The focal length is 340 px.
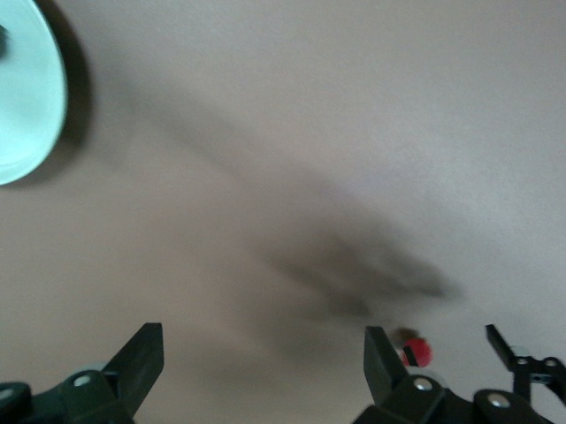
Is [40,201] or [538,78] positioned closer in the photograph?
[538,78]

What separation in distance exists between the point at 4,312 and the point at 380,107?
45.9cm

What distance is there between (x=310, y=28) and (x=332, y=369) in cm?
36.1

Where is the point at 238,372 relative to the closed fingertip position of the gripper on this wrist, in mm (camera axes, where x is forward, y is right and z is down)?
(245, -47, 126)

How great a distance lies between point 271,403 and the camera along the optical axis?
0.42 metres

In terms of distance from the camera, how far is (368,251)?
349mm

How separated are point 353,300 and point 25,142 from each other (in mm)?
353

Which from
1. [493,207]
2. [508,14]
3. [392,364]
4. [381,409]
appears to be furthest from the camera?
[493,207]

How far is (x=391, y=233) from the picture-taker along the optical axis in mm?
342

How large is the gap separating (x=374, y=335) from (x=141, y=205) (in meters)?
0.27

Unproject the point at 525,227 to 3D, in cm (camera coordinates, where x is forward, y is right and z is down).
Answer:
(33.6, 23.7, 1.2)

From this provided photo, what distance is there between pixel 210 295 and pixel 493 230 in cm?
29.9

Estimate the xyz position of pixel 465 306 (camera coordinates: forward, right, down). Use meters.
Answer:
(0.370, 0.196, 0.098)

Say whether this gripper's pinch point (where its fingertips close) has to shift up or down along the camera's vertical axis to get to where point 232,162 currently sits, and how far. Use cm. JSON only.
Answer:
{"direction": "up", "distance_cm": 11.2}

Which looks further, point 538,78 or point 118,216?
point 118,216

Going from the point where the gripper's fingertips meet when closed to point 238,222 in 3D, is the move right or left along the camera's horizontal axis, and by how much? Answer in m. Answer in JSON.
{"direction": "left", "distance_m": 0.037}

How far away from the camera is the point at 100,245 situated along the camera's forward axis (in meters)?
0.35

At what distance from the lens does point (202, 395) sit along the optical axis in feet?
1.39

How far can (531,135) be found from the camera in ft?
1.00

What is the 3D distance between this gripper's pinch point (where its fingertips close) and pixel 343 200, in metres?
0.20

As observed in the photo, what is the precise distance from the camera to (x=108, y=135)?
0.31 metres

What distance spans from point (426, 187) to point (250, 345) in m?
0.26

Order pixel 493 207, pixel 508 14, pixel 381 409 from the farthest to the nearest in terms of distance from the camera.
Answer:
1. pixel 493 207
2. pixel 508 14
3. pixel 381 409

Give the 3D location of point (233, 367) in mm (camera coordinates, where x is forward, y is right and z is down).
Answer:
(406, -63, 181)

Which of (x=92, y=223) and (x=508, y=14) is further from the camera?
(x=92, y=223)

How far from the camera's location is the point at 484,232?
1.112 ft

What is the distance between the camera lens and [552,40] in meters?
0.28
